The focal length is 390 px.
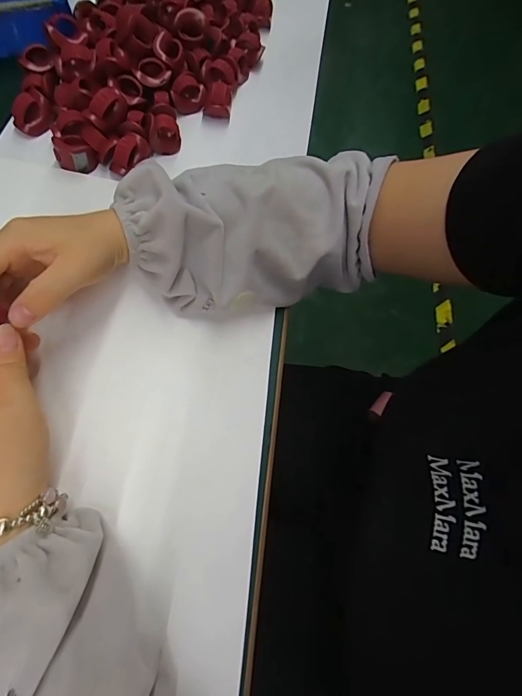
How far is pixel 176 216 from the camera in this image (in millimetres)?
247

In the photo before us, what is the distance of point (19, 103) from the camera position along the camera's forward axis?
0.314m

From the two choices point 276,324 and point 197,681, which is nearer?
point 197,681

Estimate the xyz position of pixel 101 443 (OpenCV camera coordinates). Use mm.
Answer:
(-118, 66, 273)

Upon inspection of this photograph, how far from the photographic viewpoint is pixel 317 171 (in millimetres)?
298

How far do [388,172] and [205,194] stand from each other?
0.140 metres

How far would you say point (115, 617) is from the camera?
0.217m

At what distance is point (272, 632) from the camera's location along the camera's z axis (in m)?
0.414

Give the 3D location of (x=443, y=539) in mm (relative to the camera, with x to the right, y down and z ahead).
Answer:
(90, 95, 231)

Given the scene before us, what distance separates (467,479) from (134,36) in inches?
17.63

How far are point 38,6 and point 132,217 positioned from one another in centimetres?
28.5

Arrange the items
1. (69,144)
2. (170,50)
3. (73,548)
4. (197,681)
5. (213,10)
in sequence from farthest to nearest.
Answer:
1. (213,10)
2. (170,50)
3. (69,144)
4. (197,681)
5. (73,548)

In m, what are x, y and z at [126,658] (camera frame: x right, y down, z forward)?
(-0.071, 0.154, 0.205)

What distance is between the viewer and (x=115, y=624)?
0.703 ft

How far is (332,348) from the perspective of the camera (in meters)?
1.054

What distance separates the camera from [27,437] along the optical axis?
0.685ft

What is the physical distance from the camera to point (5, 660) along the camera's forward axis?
17.0 cm

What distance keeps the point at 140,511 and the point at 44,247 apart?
19.0cm

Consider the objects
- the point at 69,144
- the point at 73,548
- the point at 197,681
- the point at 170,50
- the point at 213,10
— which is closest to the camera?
the point at 73,548

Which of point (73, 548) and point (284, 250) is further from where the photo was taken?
point (284, 250)

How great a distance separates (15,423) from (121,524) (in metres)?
0.100

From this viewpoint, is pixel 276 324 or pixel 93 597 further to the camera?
pixel 276 324
